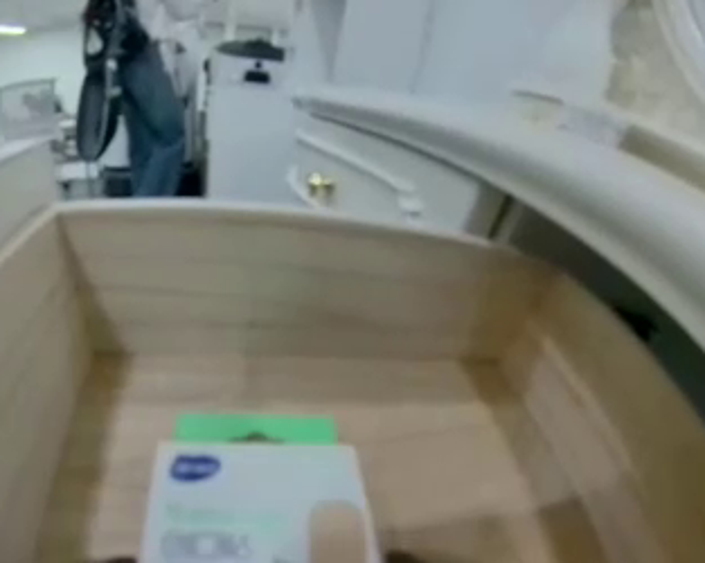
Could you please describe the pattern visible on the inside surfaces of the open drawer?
The inside of the drawer shows a light wood grain pattern.

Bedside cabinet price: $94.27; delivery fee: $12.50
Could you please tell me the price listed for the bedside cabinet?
$94.27

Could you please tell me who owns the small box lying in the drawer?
I can't tell from the photo.

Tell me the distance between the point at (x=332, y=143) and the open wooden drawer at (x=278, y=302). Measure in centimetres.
25.6 centimeters.

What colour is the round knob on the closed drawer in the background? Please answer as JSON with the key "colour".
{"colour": "gold"}

